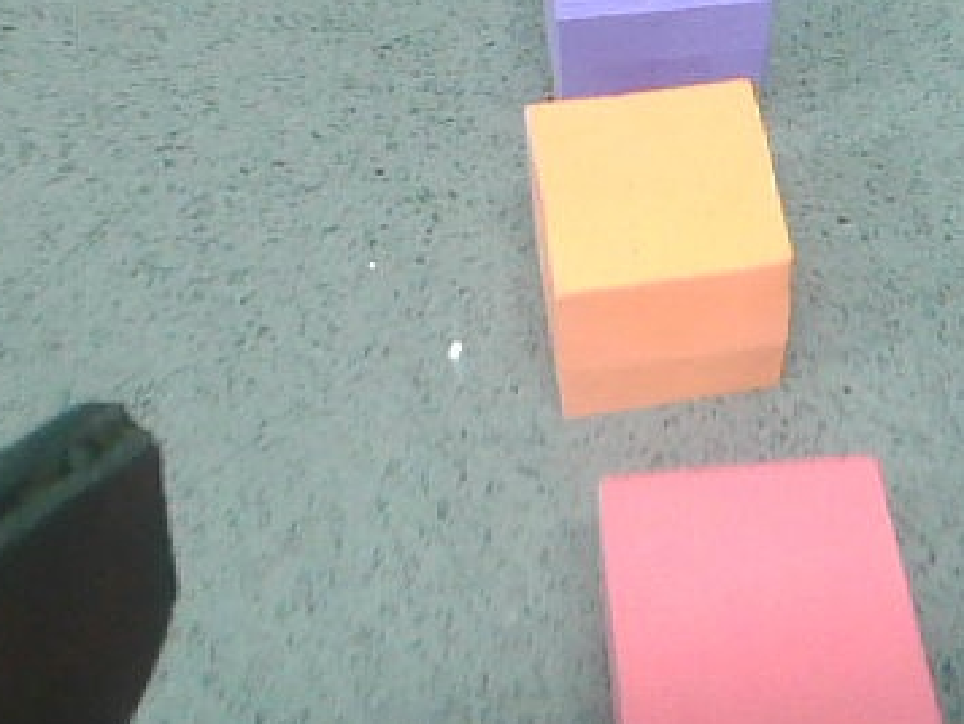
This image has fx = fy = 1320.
- the orange cube at pixel x=665, y=255 / the reddish-pink cube at pixel x=768, y=660 distance (centimetres): 9.6
- the reddish-pink cube at pixel x=768, y=660-the orange cube at pixel x=665, y=255 closer to camera: reddish-pink cube
- the orange cube at pixel x=665, y=255 width estimate (centimetres): 5.9
